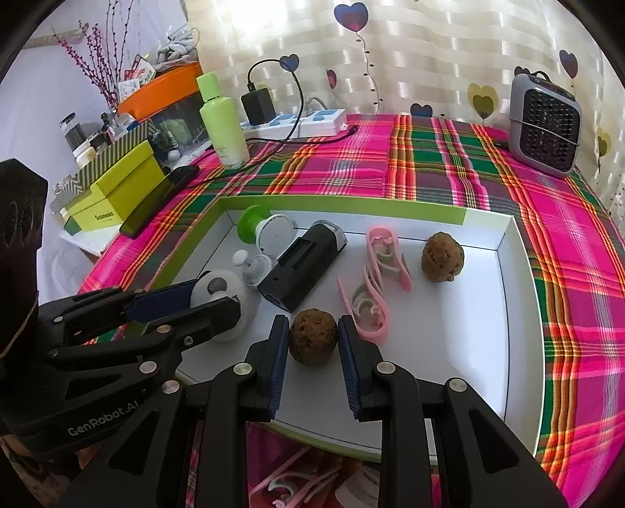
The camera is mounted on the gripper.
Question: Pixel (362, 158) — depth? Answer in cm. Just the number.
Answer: 26.4

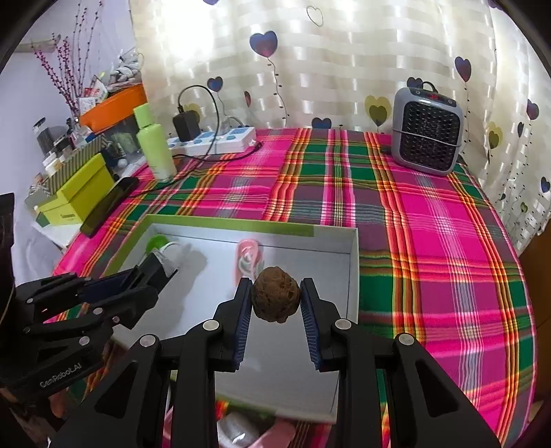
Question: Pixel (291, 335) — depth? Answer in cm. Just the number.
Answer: 14.8

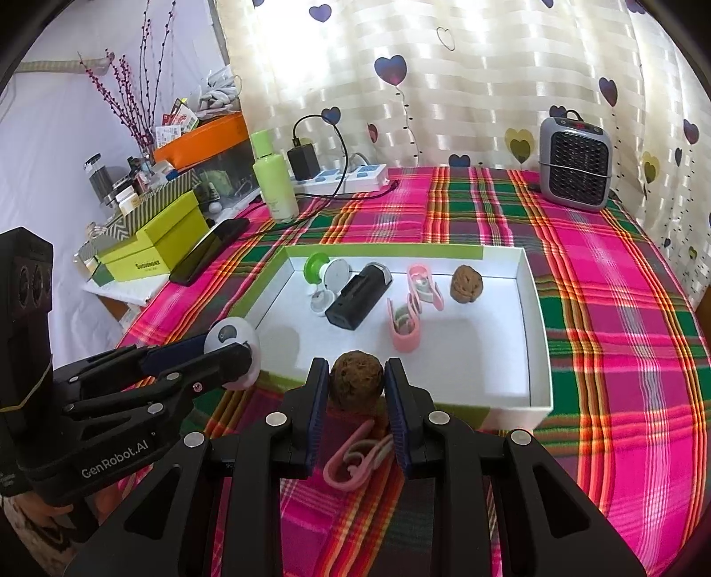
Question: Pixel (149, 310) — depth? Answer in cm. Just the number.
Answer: 33.6

